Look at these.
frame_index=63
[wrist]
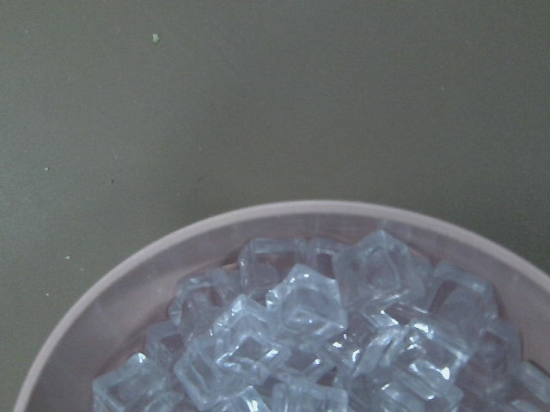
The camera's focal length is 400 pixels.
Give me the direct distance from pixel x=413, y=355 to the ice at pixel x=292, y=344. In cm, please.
4.6
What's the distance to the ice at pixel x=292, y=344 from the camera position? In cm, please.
15.4
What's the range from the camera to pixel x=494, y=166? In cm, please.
19.7
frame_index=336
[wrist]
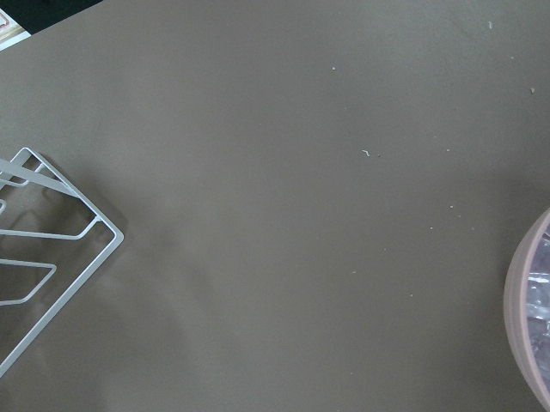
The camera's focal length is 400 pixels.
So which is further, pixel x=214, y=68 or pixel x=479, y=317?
pixel x=214, y=68
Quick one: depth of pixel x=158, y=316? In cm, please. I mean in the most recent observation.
34.9
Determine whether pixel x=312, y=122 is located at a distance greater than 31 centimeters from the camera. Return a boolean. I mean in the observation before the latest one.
false
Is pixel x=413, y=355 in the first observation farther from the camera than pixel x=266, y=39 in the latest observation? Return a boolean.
false
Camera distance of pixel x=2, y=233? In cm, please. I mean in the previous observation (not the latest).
22.4
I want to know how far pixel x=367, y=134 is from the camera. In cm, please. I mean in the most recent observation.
35.9
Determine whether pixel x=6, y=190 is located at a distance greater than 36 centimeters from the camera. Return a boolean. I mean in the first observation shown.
false
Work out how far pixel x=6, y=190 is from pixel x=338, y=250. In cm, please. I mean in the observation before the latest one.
18.8
